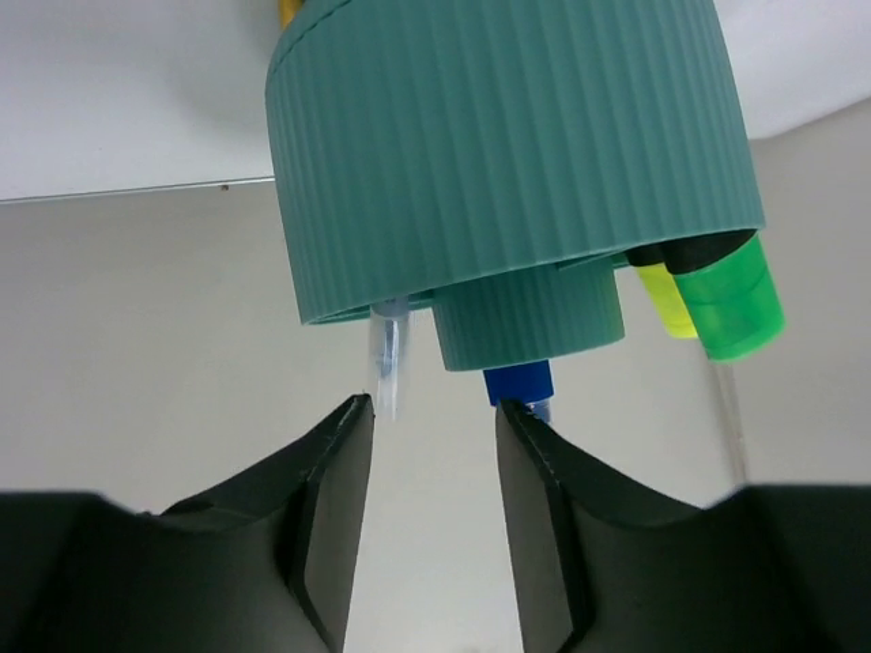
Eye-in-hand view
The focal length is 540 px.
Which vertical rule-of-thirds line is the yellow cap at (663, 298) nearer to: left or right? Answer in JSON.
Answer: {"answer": "right"}
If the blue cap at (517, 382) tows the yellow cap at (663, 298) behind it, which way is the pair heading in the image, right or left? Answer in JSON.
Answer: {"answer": "left"}
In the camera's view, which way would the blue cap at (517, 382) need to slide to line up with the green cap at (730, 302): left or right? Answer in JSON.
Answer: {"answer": "right"}
